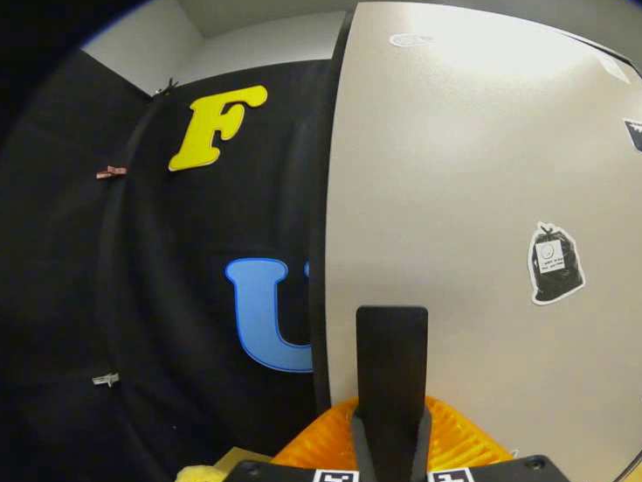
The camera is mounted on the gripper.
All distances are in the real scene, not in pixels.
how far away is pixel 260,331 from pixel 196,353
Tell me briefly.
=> They're about 0.206 m apart.
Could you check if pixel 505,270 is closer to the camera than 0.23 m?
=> yes
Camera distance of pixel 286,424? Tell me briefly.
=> About 0.568 m from the camera.
